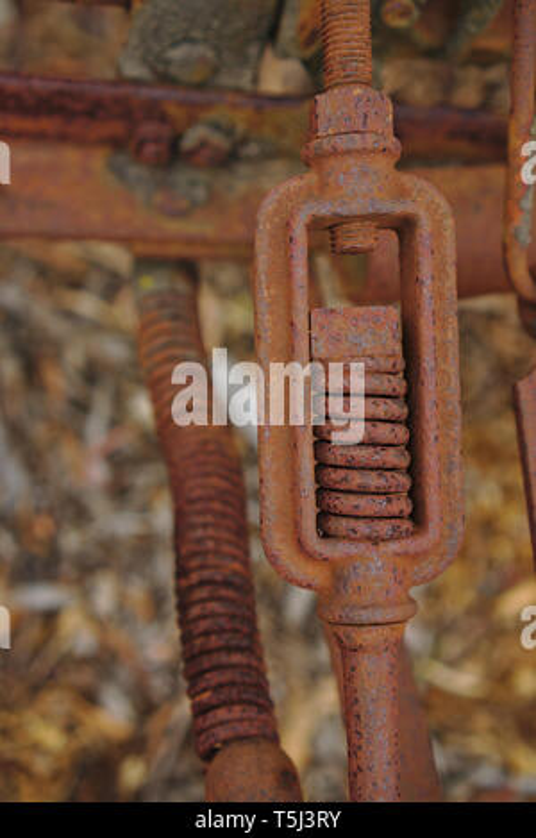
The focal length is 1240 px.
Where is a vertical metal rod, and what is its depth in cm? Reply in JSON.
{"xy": [372, 710], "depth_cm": 41.4}
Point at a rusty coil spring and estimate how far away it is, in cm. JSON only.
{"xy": [206, 533], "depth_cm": 52.4}
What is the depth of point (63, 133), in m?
0.563
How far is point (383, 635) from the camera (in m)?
0.412
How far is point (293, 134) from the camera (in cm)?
57.8
